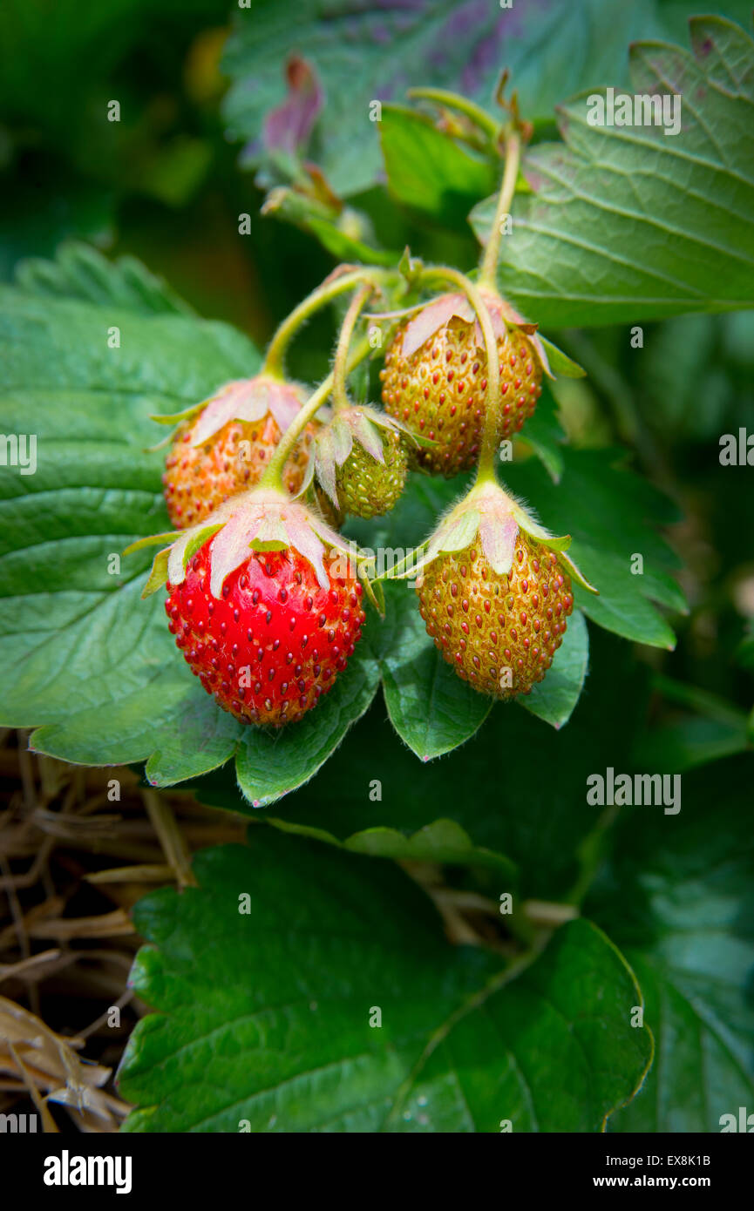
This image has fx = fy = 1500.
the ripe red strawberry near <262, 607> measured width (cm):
3
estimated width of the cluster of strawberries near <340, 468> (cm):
6
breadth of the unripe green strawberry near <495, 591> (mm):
22
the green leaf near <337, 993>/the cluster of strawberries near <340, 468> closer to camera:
cluster of strawberries
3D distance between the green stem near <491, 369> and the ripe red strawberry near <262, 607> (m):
0.04
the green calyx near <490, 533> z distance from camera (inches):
8
